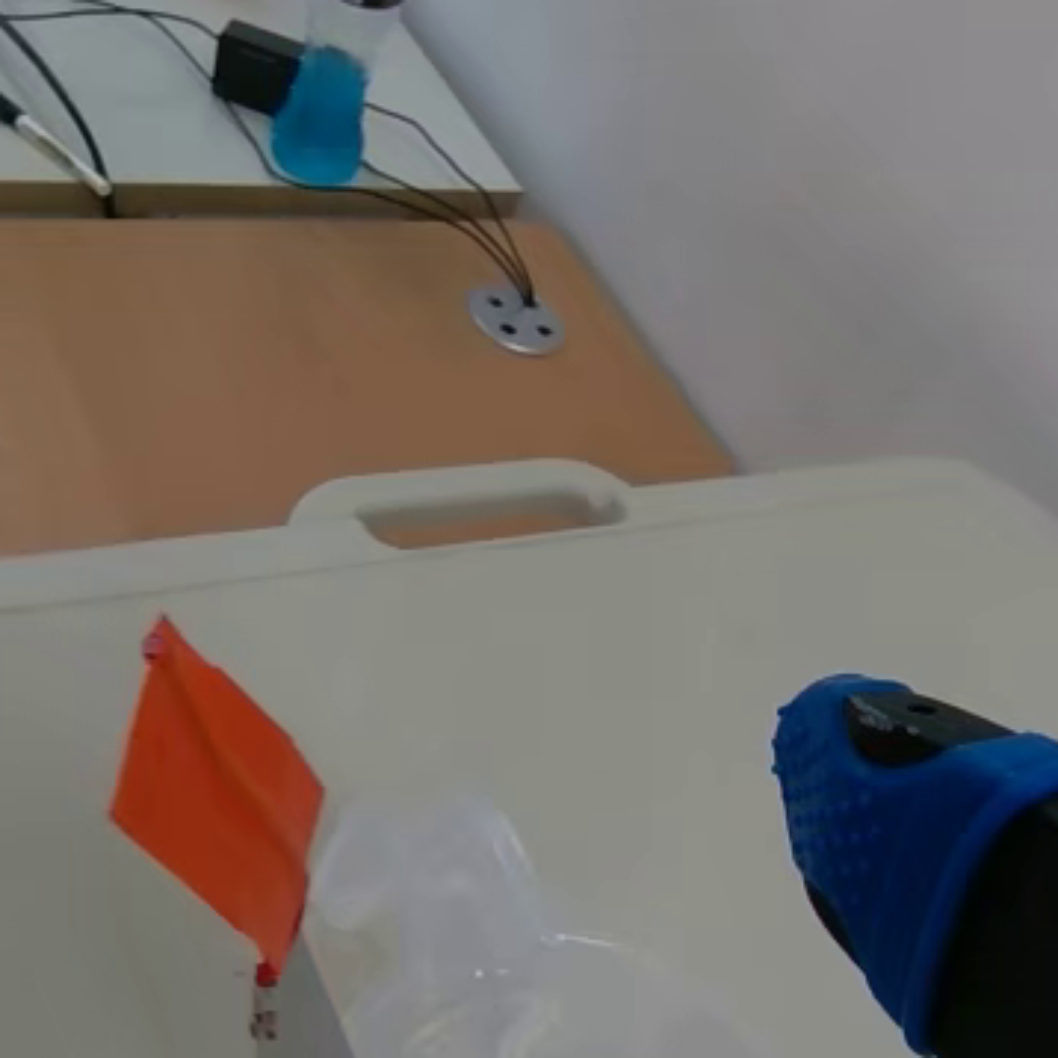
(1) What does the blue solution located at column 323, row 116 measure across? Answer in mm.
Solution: 61 millimetres.
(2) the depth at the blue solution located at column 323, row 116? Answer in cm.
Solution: 83.4 centimetres.
